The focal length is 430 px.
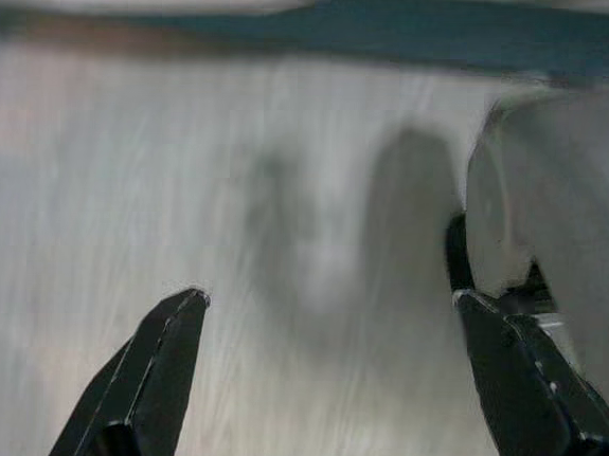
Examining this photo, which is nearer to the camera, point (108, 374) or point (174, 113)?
point (108, 374)

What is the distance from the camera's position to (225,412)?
579 mm

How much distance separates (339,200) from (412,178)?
0.313ft

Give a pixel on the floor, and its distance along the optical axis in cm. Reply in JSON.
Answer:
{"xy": [118, 185], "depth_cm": 60.7}

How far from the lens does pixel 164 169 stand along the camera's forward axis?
23.40 inches

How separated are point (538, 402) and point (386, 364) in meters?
0.483

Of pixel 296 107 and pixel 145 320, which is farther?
pixel 296 107

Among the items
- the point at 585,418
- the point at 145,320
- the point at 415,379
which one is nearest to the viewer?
the point at 585,418

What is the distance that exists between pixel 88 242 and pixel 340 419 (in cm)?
42.4

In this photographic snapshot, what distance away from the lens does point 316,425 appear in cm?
54.8

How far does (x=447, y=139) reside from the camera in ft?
1.738

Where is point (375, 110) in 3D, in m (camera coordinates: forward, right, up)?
(0.543, 0.089, 0.148)

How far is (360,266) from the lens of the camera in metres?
0.550

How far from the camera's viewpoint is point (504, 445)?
86 mm

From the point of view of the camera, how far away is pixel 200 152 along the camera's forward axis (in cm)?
58.4

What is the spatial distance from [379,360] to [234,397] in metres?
0.202

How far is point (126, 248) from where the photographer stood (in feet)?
1.984

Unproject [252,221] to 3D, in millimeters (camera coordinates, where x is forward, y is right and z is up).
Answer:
(576, -70, 9)
